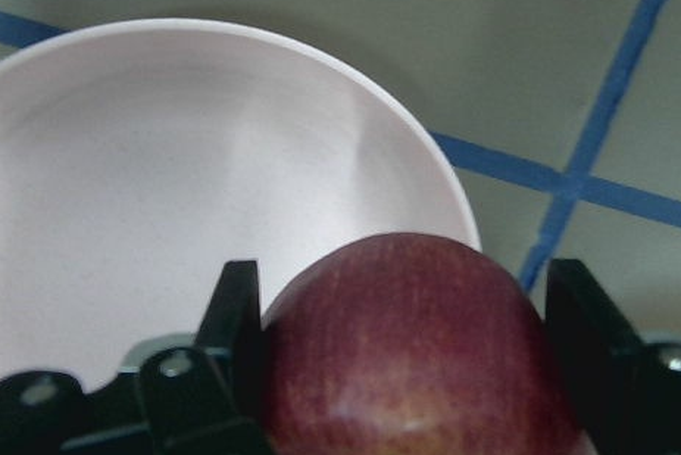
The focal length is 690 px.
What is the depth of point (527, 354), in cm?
11.6
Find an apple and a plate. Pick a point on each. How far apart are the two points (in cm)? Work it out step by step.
Apple: at (411, 370), depth ≈ 14.4 cm
Plate: at (62, 212), depth ≈ 22.8 cm
Difference across the image ≈ 11.1 cm
Depth difference = 22.8 - 14.4 = 8.4 cm
Total distance = sqrt(difference across the image^2 + depth difference^2) = sqrt(11.1^2 + 8.4^2) = 13.9 cm
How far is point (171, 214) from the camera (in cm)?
23.3
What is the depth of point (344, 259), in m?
0.172
